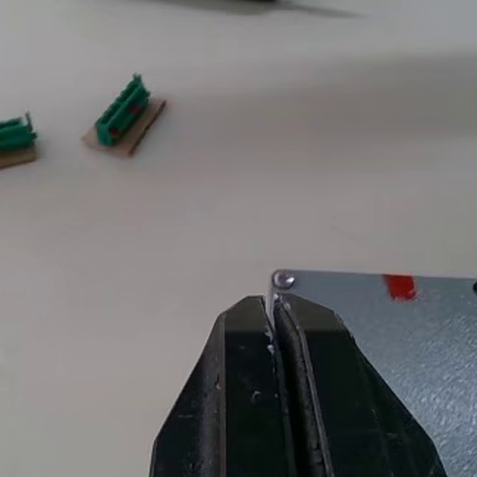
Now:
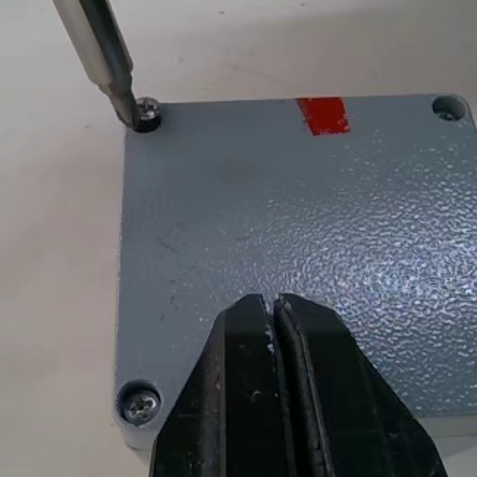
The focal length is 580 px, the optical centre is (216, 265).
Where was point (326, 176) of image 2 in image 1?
[394, 326]
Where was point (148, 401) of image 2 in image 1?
hidden
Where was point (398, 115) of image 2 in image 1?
[444, 289]
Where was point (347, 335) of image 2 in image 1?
on the gripper
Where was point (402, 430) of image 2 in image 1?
on the gripper
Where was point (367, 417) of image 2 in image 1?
on the gripper
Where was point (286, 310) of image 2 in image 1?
on the gripper
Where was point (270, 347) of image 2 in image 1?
on the gripper
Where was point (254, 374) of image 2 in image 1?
on the gripper
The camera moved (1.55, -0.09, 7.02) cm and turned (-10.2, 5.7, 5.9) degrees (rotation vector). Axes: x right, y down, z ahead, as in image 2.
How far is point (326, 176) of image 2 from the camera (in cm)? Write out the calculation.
In image 1: (394, 326)
Lens distortion: small
With the camera's turn undone = (394, 326) rotated by (10.2, -5.7, -5.9) degrees = (332, 207)
Disparity in y = 207 - 176 = 31 px
Pixels from centre = 207 - 265 = -58 px
Depth = (focal length · move down - pixels from centre · move ahead) / disparity = (580 · (-0.09) - (-58) · 7.02) / 31 = (-52.2 - (-407.16)) / 31 = 354.96 / 31 = 11.5 cm
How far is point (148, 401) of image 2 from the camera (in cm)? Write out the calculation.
In image 1: hidden, so can't triangulate
Depth ≈ 9.5 cm
